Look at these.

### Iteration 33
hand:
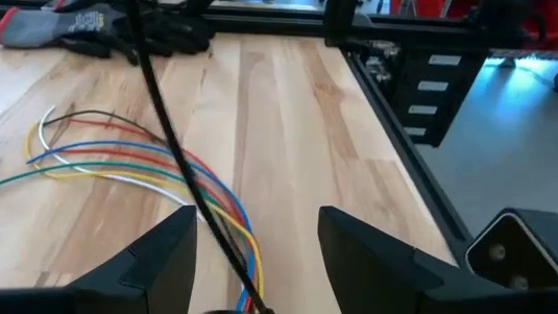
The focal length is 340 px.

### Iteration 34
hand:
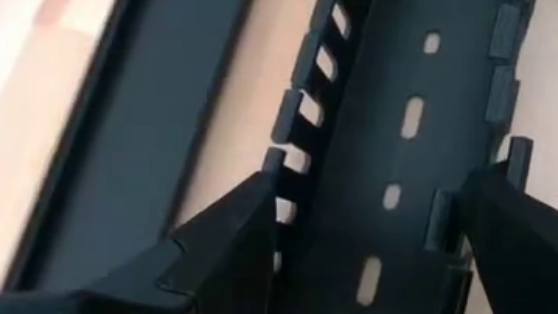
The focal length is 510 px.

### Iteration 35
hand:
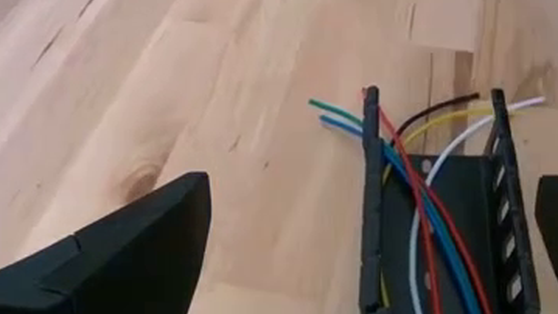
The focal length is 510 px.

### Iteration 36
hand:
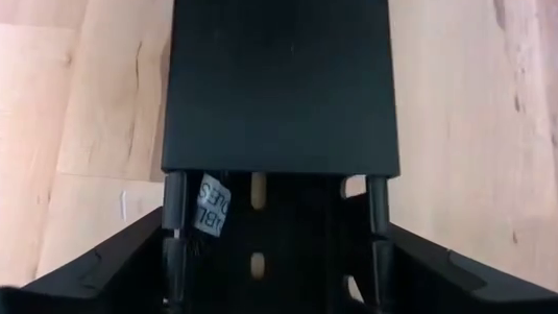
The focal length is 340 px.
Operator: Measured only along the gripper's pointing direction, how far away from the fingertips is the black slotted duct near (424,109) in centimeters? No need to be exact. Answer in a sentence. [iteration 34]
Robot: The black slotted duct near (424,109) is 2 centimeters ahead.
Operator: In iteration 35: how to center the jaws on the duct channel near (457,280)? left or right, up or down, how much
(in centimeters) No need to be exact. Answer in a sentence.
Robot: Shift 4 centimeters to the right and 7 centimeters down.
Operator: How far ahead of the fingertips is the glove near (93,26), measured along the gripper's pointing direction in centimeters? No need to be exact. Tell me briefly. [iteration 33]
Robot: About 37 centimeters.
